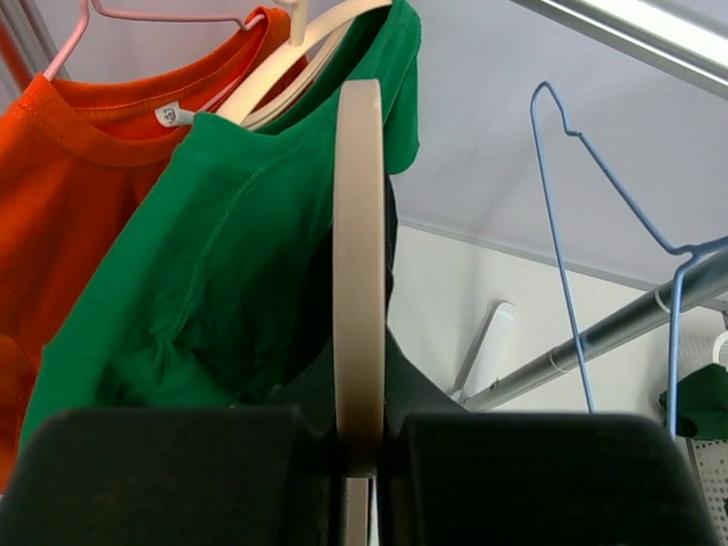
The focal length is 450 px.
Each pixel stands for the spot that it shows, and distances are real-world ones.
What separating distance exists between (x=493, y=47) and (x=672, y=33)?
341mm

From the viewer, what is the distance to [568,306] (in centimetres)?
69.3

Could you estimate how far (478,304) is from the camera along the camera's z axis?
2.277 feet

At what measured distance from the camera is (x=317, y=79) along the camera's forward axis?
269 millimetres

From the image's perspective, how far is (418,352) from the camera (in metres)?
0.637

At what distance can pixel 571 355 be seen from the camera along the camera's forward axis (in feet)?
1.169

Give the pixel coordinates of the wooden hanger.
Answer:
(361,228)

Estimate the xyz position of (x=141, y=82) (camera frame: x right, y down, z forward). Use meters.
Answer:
(-0.150, -0.128, 0.291)

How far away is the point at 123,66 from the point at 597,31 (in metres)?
0.587

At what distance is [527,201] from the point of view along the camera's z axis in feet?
2.161

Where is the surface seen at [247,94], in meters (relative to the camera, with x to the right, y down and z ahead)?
(-0.055, -0.083, 0.202)

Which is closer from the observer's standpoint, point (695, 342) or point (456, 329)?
point (456, 329)

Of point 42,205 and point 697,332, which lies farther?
point 697,332

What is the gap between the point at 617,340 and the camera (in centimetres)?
31.1

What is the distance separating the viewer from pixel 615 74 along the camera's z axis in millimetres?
468

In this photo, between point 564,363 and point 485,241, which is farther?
point 485,241

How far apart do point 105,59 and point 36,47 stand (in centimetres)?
7.5

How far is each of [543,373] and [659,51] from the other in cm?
29.3
